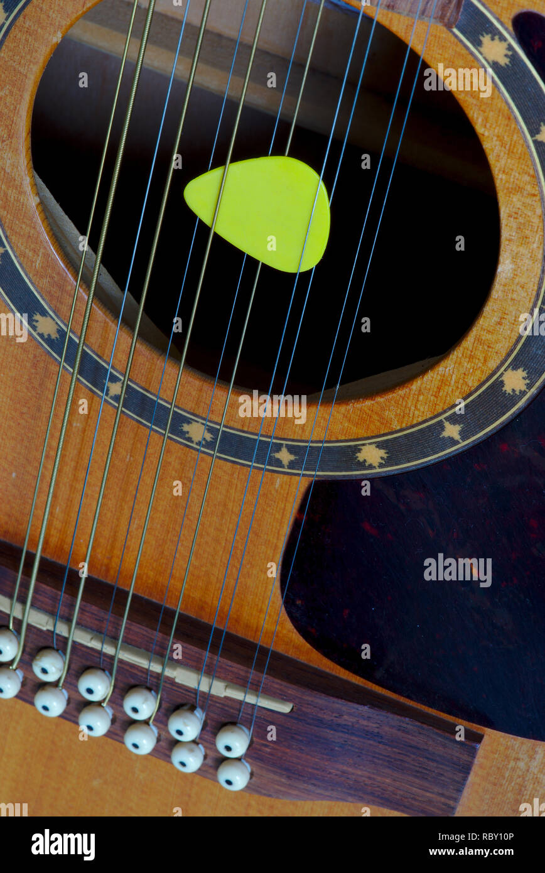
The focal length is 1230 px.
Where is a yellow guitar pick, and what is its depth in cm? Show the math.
Location: (267, 210)
Opposite edges: (192, 180), (328, 235)
Size in pixels = sqrt((328 - 192)**2 + (235 - 180)**2) = 147 px
True size ~ 3.0 cm
Distance from the camera = focal length * true size / size in pixels = 1230 * 3.0 / 147 = 25.1 cm
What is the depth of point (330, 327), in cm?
29.1
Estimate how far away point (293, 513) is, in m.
0.269
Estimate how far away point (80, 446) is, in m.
0.276
